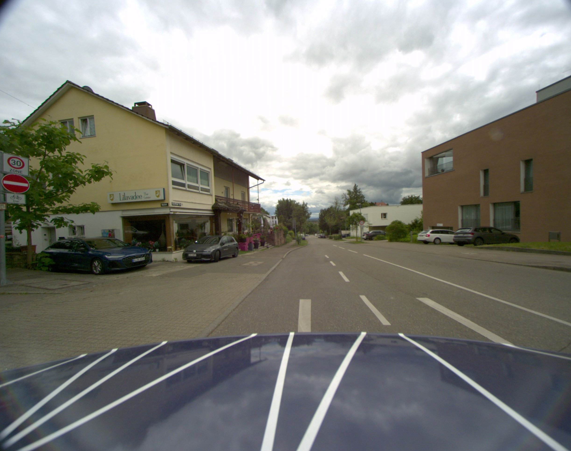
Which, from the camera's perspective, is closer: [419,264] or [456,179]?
[419,264]

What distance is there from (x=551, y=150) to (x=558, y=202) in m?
3.79

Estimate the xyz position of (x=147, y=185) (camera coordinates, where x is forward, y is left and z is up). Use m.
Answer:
(11.55, 7.32, 2.11)

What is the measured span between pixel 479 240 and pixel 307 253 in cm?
1260

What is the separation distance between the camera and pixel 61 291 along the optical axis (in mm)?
6431

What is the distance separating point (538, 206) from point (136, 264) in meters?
26.3

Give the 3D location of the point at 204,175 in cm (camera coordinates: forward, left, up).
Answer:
(1517, 565, 350)

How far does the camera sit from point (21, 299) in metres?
5.69

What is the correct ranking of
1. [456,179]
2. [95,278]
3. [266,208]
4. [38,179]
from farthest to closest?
[266,208] → [456,179] → [38,179] → [95,278]

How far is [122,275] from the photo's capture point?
8.86 m

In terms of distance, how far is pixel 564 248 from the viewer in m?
9.77

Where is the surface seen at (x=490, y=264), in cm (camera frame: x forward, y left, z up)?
(932, -934, -178)

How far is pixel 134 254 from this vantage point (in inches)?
356

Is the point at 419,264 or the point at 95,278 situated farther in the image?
the point at 419,264

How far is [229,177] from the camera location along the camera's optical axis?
21208 millimetres

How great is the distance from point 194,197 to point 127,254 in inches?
218

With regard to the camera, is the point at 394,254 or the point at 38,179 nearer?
the point at 38,179

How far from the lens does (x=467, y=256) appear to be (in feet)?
38.4

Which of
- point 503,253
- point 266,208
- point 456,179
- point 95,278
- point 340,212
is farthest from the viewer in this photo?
point 266,208

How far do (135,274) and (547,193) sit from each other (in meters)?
26.6

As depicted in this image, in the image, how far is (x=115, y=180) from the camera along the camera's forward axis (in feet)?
39.3

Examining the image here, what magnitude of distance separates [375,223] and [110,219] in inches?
1894

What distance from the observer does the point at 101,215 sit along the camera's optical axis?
40.6 ft
